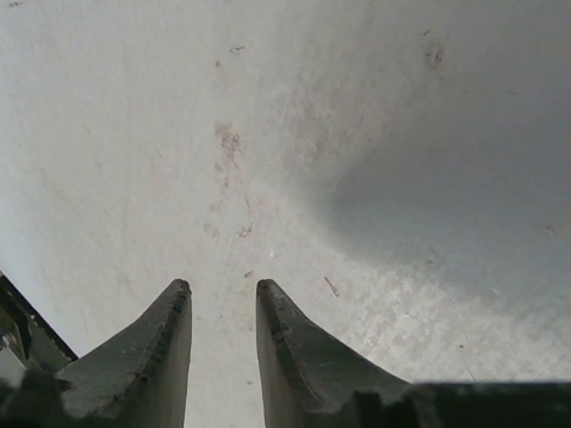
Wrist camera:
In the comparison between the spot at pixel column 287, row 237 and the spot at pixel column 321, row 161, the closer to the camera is the spot at pixel column 321, row 161.
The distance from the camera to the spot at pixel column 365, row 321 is 161 mm.
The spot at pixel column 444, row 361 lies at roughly 149 mm from the camera.
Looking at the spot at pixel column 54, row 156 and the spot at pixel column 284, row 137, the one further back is the spot at pixel column 54, row 156.
